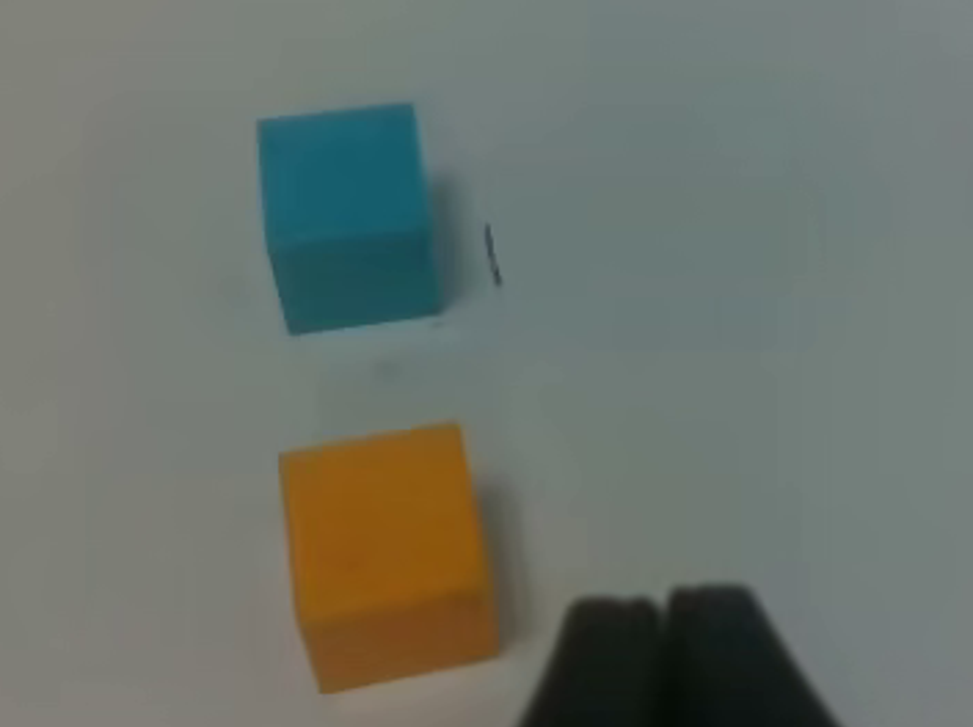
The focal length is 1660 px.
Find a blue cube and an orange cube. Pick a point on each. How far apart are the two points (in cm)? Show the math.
Blue cube: pixel (345, 185), depth ≈ 40.9 cm
Orange cube: pixel (395, 598), depth ≈ 34.4 cm
Gap across the image ≈ 9.1 cm
Depth gap = 40.9 − 34.4 = 6.5 cm
Total distance = √(gap across the image² + depth gap²) = √(9.1² + 6.5²) = 11.2 cm
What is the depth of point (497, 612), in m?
0.38
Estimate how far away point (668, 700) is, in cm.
10.1
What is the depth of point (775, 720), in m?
0.10
